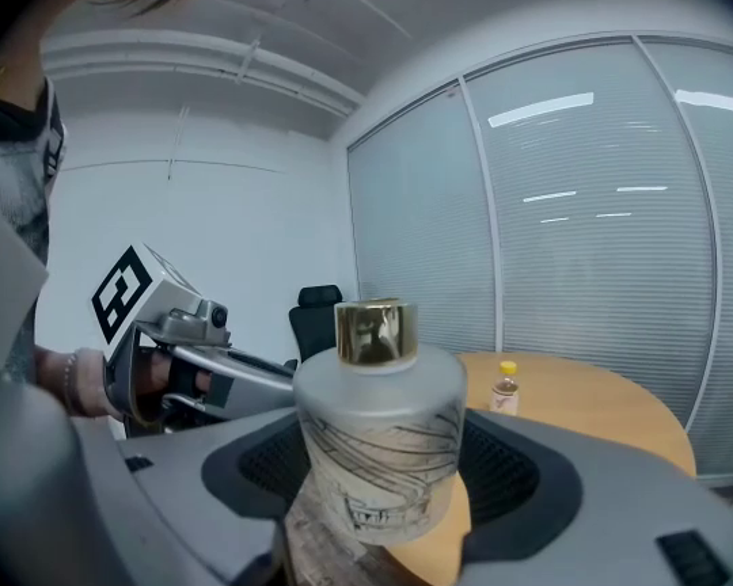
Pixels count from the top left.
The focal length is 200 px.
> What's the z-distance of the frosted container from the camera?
2.0 inches
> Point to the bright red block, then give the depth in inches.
The camera can't see the bright red block from here.
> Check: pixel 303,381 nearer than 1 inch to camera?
no
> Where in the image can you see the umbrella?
I can't see the umbrella here.
